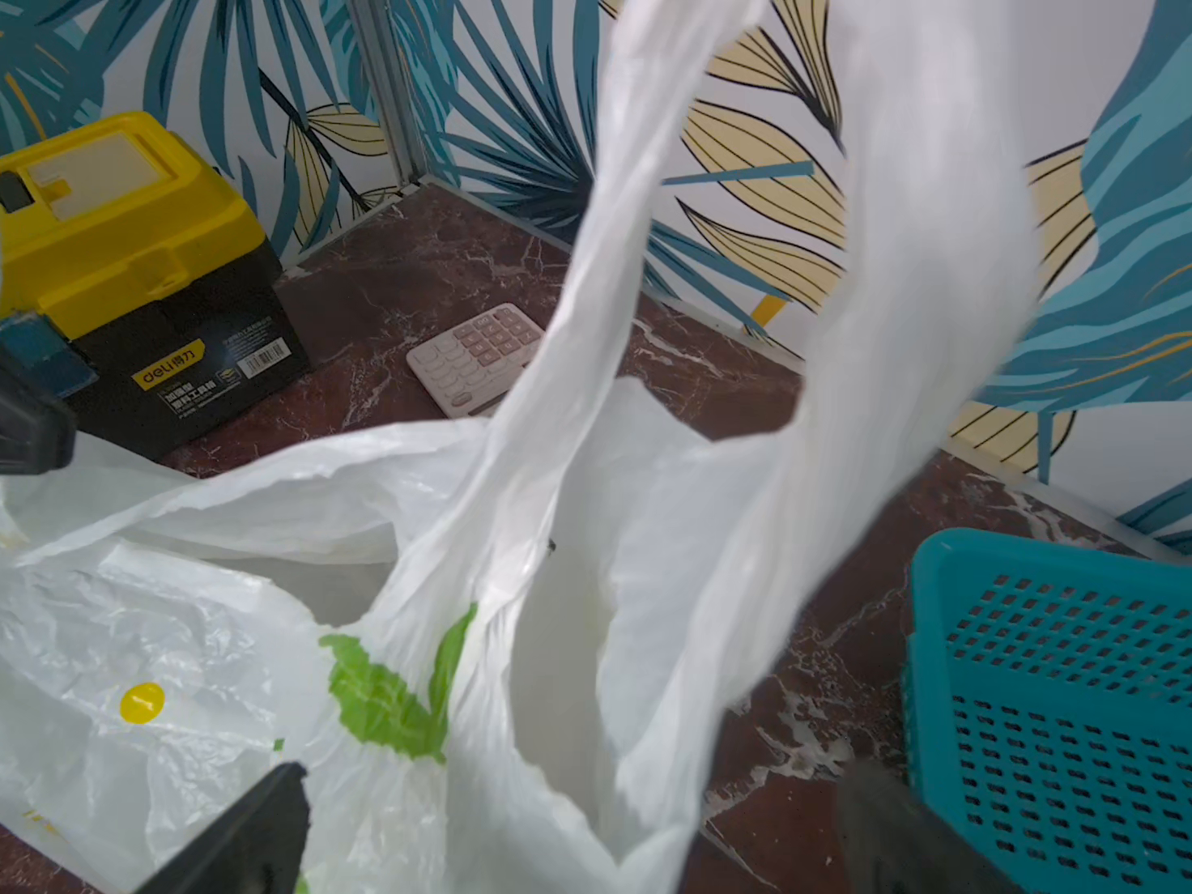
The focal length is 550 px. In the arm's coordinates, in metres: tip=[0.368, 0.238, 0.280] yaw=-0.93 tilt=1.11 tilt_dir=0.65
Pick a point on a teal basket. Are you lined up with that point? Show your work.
Teal basket: at (1132, 703)
Going straight down, the gripper lands at: (575, 878)
Gap right in the image ≈ 0.341 m
Gap up in the image ≈ 0.085 m
Image right, in the arm's axes = (cos(yaw), sin(yaw)) = (cos(-0.93), sin(-0.93)) = (0.598, -0.802)
Image up, in the arm's axes = (-sin(yaw), cos(yaw)) = (0.802, 0.598)
Move = gap right × image right + gap up × image up = 0.341 × (0.598, -0.802) + 0.085 × (0.802, 0.598) = (0.272, -0.223) m
Target = tip + move = (0.368, 0.238) + (0.272, -0.223) = (0.640, 0.015) m
Length of the move = √(0.272² + (-0.223)²) = 0.352 m
Lined up (within 0.02 m)? 0.352 ≥ 0.02, so no
